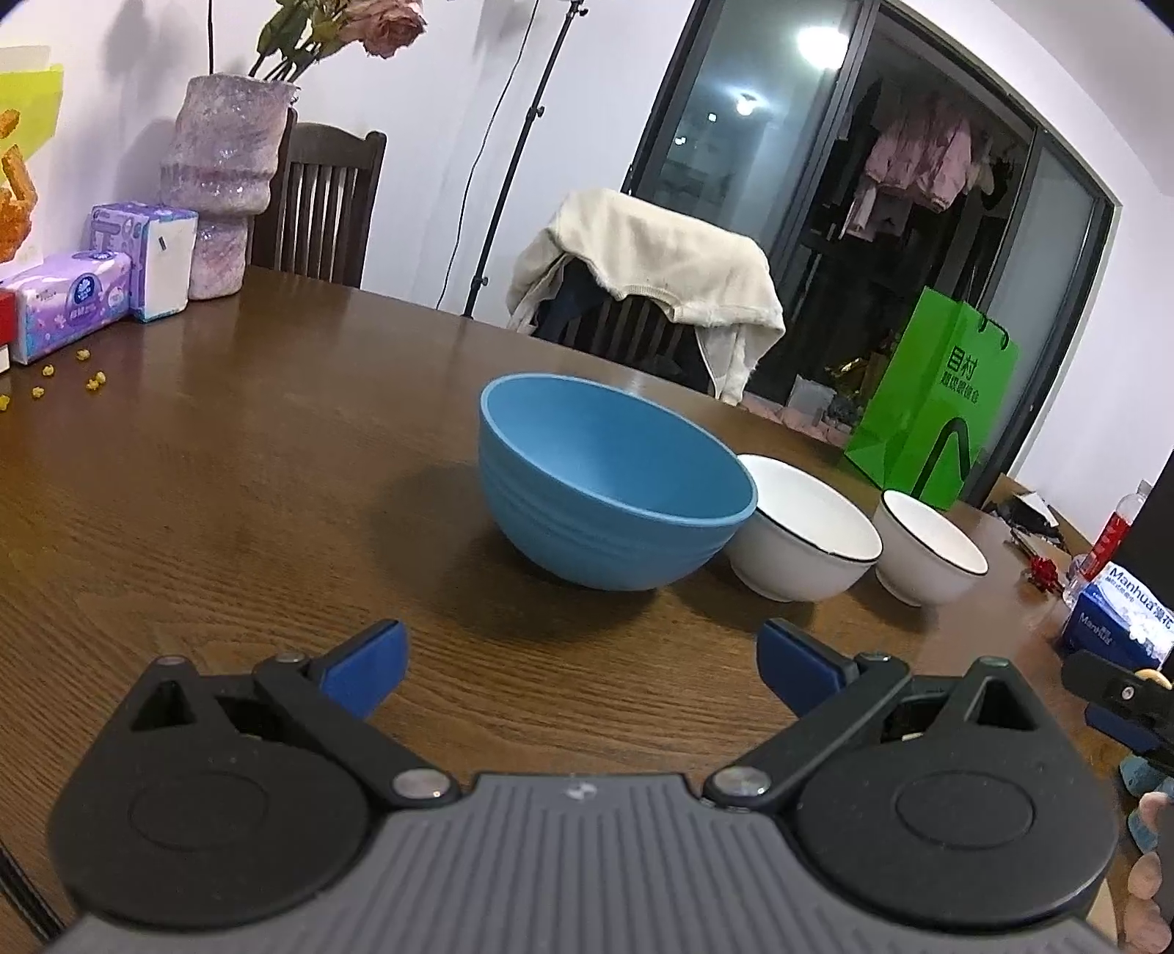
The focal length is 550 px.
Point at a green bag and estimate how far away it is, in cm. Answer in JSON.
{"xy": [943, 385], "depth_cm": 59.1}
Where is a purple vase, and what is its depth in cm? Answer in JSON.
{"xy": [230, 124], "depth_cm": 36.0}
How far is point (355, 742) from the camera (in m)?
0.07
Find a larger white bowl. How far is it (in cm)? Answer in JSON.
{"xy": [805, 544], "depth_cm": 28.1}
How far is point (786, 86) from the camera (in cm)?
160.7
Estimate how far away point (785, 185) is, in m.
1.81
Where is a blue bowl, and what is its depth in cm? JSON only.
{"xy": [585, 445], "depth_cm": 34.6}
